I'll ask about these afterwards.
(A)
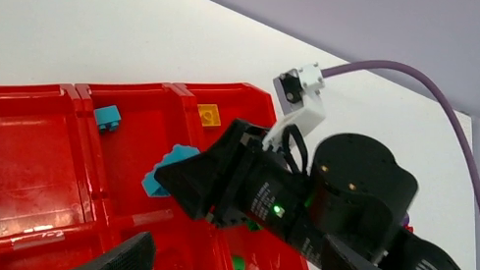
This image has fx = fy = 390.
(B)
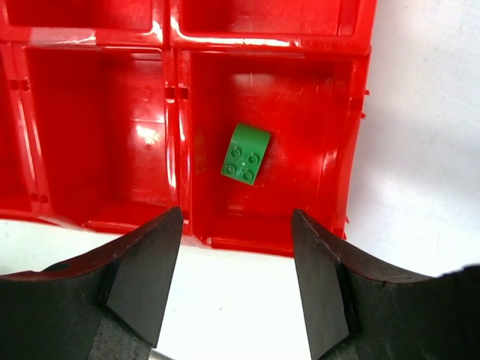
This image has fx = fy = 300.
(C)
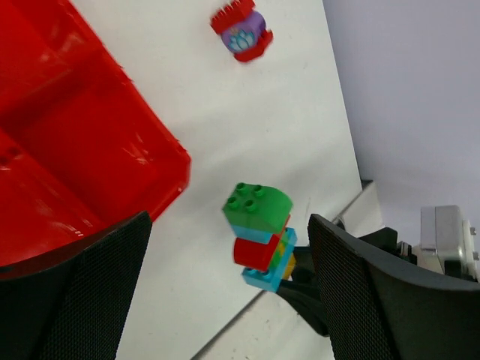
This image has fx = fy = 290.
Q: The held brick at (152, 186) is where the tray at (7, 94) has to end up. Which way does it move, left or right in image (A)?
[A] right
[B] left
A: [A]
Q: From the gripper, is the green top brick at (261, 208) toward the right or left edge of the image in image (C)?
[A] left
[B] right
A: [B]
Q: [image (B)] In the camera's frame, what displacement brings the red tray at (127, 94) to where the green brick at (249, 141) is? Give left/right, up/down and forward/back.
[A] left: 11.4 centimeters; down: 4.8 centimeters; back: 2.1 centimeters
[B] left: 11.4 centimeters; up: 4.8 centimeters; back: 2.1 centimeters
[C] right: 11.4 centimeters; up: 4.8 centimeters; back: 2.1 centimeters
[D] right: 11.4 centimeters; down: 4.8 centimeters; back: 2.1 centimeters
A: [D]
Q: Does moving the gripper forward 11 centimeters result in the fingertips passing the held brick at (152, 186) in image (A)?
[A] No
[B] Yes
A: [A]
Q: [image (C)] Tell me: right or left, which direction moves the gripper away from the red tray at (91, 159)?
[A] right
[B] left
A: [A]
